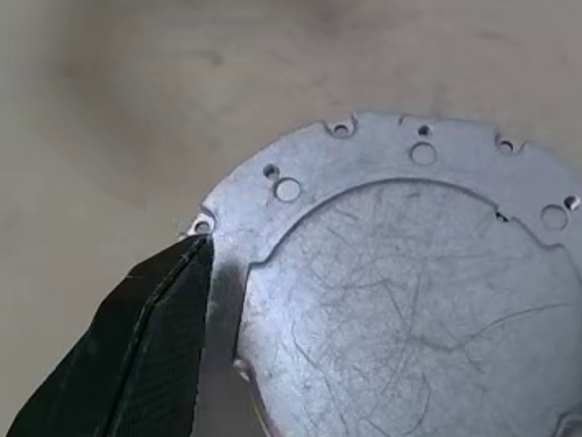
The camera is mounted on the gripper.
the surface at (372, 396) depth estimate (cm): 9.7
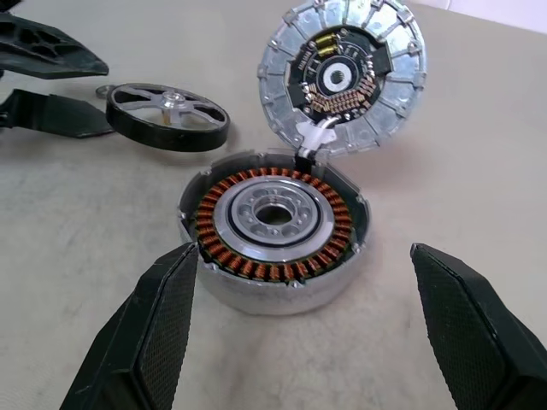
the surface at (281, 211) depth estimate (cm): 16.9
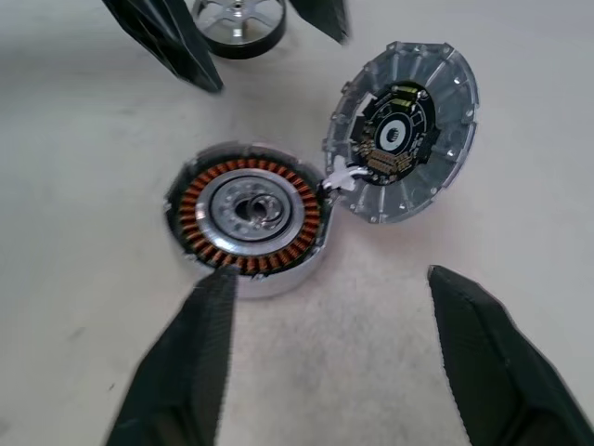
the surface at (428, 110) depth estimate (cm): 16.7
